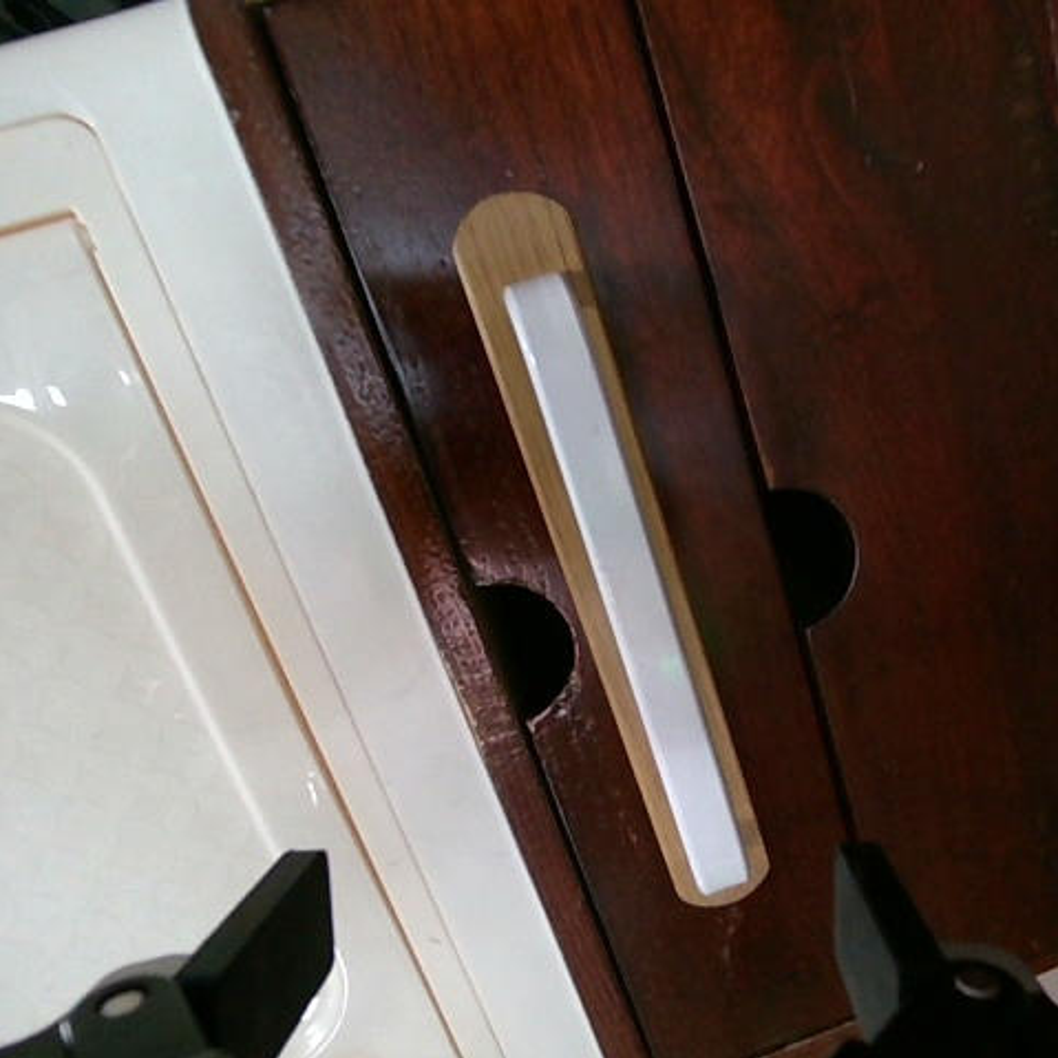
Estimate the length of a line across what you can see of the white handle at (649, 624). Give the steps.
True size ≈ 15.8 cm
Edges: (538, 278), (734, 886)
Size in pixels = √((734 - 538)² + (886 - 278)²) = 639 px
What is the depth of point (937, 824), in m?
0.27
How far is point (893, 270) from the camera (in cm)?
22.0
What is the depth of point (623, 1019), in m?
0.27
